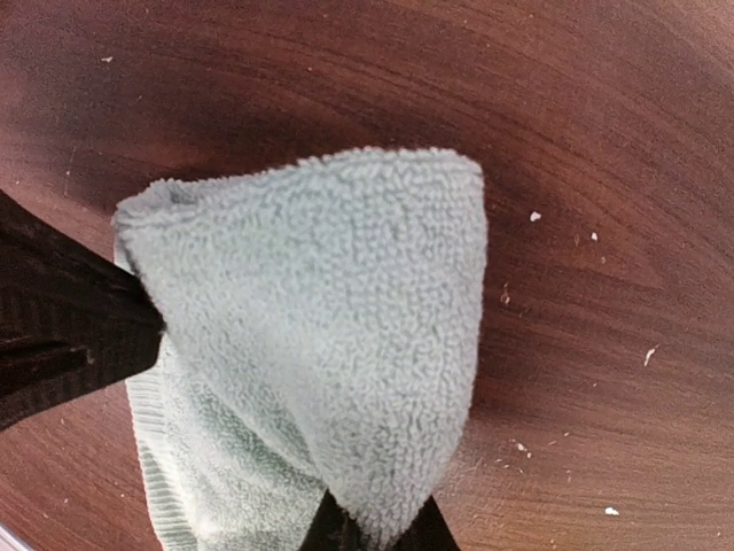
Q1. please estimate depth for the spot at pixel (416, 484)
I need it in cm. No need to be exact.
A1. Somewhere near 6 cm.

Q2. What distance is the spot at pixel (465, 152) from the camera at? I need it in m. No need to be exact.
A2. 0.11 m.

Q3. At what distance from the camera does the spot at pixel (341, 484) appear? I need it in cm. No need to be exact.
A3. Approximately 6 cm.

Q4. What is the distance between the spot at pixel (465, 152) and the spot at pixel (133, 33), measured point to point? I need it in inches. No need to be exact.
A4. Around 5 in, point to point.

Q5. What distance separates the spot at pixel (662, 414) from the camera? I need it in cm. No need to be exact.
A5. About 11 cm.

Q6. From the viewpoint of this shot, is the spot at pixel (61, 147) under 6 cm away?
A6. no

